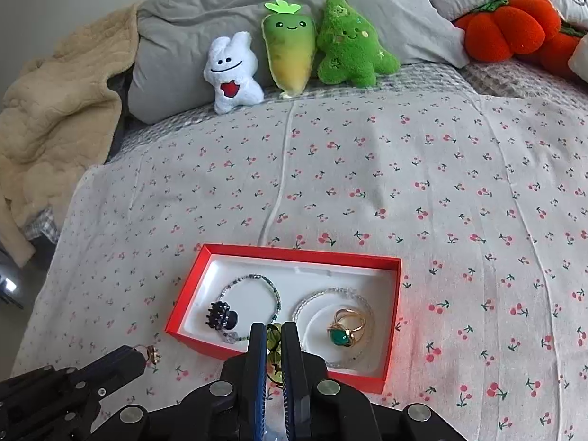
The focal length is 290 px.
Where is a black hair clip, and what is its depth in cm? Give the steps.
Pixel: (221, 318)
Endpoints: (217, 331), (227, 303)
Apparent size = sqrt((227 - 217)**2 + (331 - 303)**2) = 30 px
Actual size ~ 2.4 cm
Distance from the camera = focal length * actual size / apparent size = 290 * 2.4 / 30 = 23.2 cm
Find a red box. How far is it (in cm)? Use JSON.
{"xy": [363, 382], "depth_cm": 16.9}
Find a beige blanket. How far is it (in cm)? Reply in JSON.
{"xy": [53, 130], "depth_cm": 67.4}
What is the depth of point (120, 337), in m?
0.300
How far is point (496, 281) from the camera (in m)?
0.203
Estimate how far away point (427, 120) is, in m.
0.320
